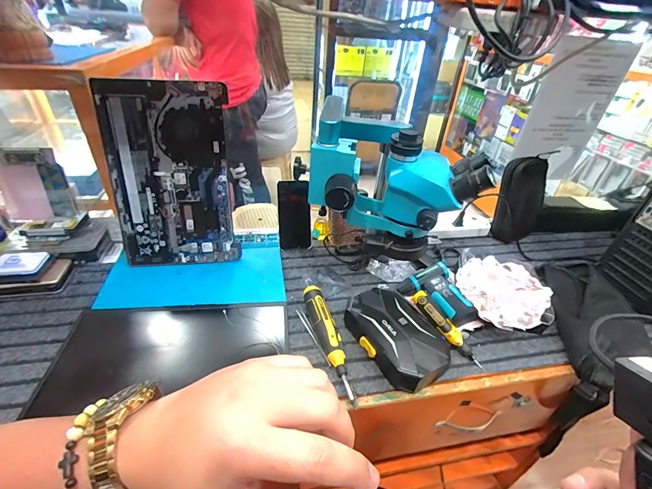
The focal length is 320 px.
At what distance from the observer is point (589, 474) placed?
233 mm

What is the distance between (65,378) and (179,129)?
1.522 ft

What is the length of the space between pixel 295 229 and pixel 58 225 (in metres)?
0.488

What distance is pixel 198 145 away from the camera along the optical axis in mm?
638

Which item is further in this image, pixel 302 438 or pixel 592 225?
pixel 592 225

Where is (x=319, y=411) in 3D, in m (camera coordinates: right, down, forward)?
(-0.004, 0.102, 0.197)

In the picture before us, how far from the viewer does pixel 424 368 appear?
49.2 centimetres

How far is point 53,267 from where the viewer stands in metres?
0.644

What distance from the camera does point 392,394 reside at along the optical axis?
0.507 meters

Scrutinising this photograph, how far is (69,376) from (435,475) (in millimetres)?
894

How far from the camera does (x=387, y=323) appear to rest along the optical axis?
0.555 meters

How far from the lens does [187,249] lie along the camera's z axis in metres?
0.702

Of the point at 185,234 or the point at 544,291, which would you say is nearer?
the point at 544,291

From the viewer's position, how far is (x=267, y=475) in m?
0.172

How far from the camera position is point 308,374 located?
0.227 metres

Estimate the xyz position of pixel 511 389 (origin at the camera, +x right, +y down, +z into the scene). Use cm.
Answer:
(31.5, 24.6, 55.1)

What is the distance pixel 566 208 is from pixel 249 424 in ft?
3.294

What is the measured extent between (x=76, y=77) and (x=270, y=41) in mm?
1561

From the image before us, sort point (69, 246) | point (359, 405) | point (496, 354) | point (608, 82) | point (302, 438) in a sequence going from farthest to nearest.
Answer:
point (608, 82) > point (69, 246) > point (496, 354) > point (359, 405) > point (302, 438)

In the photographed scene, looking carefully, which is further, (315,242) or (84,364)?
(315,242)

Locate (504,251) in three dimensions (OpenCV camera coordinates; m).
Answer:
(0.466, 0.018, 0.848)

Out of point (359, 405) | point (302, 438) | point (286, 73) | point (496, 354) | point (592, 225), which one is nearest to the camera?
point (302, 438)

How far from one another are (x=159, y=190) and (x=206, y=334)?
0.302 metres
